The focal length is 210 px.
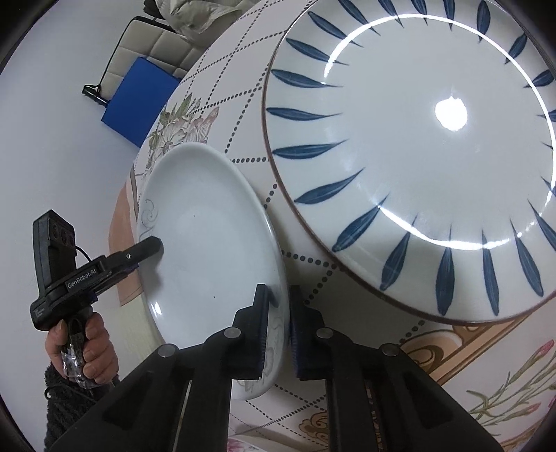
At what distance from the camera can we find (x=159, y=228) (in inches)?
7.55

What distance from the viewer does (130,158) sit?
0.618 m

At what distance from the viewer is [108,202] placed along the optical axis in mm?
523

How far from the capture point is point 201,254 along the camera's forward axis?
0.171 metres

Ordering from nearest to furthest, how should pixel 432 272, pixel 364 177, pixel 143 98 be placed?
pixel 432 272 → pixel 364 177 → pixel 143 98

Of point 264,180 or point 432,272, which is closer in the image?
point 432,272

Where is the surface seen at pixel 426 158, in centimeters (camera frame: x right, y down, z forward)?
(6.9, -3.6, 7.7)

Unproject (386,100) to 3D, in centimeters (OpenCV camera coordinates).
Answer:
(5.6, -7.0, 8.2)

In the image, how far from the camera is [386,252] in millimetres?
84

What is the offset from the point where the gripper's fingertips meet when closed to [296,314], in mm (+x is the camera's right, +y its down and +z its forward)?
(8, -2, -39)

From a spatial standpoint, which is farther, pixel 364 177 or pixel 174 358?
pixel 364 177

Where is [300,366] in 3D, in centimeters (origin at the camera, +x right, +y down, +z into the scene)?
(0.8, 4.6, 6.5)

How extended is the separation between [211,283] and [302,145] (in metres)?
0.129

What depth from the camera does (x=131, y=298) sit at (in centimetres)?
37.4

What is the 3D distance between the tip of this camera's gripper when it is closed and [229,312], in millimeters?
55

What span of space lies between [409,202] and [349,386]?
0.081 metres

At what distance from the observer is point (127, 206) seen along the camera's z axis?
325mm

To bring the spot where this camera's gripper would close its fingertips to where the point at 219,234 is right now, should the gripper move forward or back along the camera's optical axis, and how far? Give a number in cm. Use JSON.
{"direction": "forward", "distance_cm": 2.7}

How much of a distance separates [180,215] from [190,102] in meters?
0.123

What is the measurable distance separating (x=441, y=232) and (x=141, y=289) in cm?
40.4

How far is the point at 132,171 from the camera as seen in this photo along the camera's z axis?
0.985ft

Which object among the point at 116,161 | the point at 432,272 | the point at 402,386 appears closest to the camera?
the point at 402,386

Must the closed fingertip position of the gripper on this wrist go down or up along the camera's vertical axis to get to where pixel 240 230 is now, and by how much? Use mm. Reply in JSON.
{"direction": "up", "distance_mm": 40}

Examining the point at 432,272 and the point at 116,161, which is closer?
the point at 432,272

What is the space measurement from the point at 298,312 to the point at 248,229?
0.066 metres

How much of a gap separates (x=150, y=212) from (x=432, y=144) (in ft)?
0.751

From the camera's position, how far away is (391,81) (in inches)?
3.07
